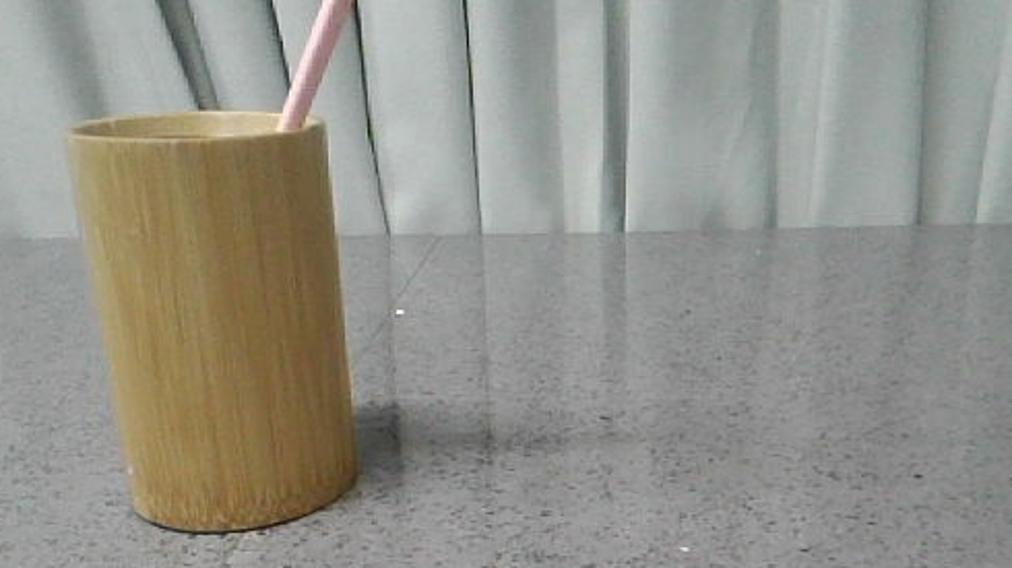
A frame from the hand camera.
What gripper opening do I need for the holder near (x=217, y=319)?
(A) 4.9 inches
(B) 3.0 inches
(B)
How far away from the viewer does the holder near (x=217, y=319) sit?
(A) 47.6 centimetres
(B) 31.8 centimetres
(B)
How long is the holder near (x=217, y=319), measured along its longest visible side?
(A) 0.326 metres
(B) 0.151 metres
(B)
